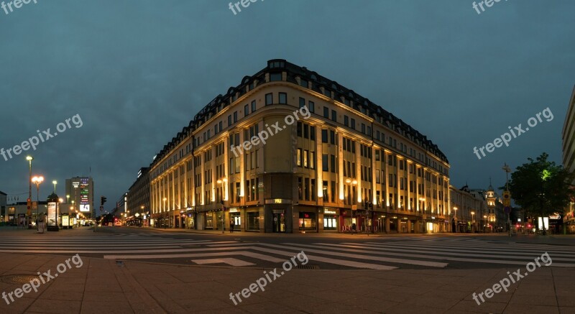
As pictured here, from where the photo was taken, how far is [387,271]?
1041cm

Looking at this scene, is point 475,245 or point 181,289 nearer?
point 181,289

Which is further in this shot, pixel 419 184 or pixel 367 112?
pixel 419 184

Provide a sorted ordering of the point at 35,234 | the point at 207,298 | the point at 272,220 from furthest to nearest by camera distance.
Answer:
the point at 272,220 → the point at 35,234 → the point at 207,298

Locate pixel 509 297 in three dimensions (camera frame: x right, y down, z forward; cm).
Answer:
(367, 233, 685)

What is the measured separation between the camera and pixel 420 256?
48.0 ft

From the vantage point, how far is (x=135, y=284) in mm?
7832

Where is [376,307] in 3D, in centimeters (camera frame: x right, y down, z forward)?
(135, 228, 626)

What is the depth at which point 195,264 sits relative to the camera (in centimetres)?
1204

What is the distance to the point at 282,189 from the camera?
149 ft

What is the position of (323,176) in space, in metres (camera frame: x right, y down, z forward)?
(4.33, 2.32, 49.41)

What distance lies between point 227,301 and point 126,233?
3802cm

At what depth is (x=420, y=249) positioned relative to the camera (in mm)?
18422

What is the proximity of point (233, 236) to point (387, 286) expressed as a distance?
1110 inches

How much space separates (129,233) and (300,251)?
2715cm

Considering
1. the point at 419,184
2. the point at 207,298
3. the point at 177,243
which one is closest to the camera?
the point at 207,298

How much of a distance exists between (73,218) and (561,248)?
80403mm

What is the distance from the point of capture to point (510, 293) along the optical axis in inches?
284

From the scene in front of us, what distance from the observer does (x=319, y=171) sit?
48.5 metres

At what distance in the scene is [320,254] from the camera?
51.8 ft

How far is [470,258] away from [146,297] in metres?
11.4

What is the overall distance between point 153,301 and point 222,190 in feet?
164

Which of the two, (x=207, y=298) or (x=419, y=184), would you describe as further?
(x=419, y=184)
